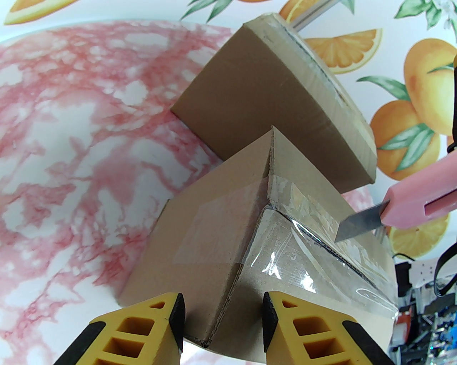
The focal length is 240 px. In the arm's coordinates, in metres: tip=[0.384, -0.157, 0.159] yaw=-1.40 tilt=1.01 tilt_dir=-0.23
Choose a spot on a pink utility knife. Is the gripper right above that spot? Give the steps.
Pink utility knife: pixel (417, 206)
Spot straight below the gripper: (199, 293)
Offset right in the picture ≈ 0.023 m
Offset up in the picture ≈ 0.018 m
Picture right, in the arm's axes = (cos(yaw), sin(yaw)) = (cos(-1.40), sin(-1.40)) = (0.170, -0.985)
Picture up, in the arm's axes = (-sin(yaw), cos(yaw)) = (0.985, 0.170)
Move = offset right × picture right + offset up × picture up = 0.023 × (0.170, -0.985) + 0.018 × (0.985, 0.170) = (0.022, -0.020) m
New position = tip + move = (0.384, -0.157) + (0.022, -0.020) = (0.406, -0.177) m
Length of the move = √(0.022² + (-0.020)²) = 0.030 m
Lined up (within 0.02 m)? 0.030 ≥ 0.02, so no
